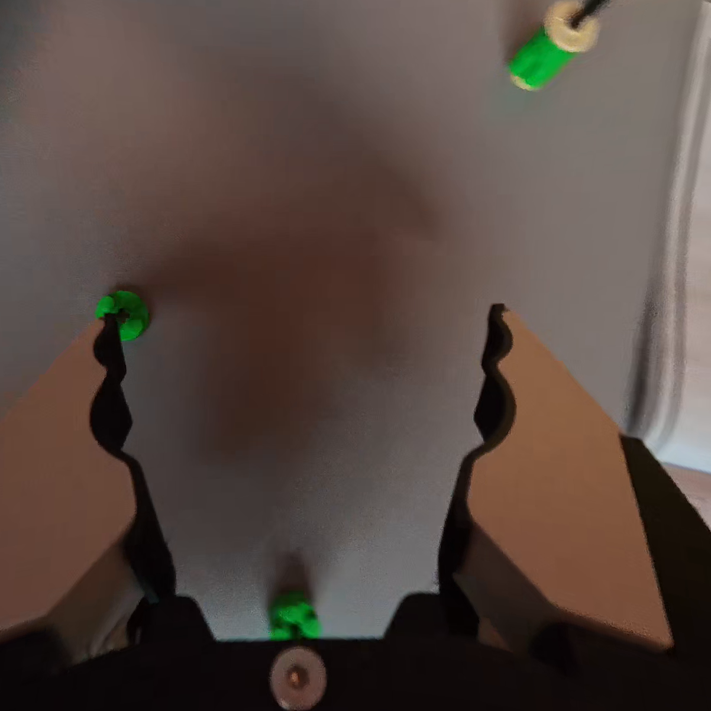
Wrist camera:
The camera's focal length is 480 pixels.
Along the viewing direction, how far away is the point at (436, 133)?
1: 18.1 centimeters
2: 5.6 centimeters
3: 10.0 centimeters
4: 32.8 centimeters
1

Estimate the distance between the camera and the point at (481, 504).
1: 7.6 centimeters
2: 3.6 centimeters
1

Range to the point at (614, 108)?
1: 126.0 centimeters
2: 37.4 centimeters
3: 20.3 centimeters
4: 68.6 centimeters
3

How far back from the lens is the point at (414, 339)?
1: 17.5 centimeters
2: 4.7 centimeters
3: 9.1 centimeters
1

Which one is deeper in the image, the point at (283, 76) or the point at (140, 552)?
1: the point at (283, 76)
2: the point at (140, 552)
1

camera to the point at (73, 334) distance pls
1: 14.3 centimeters
2: 29.1 centimeters
1

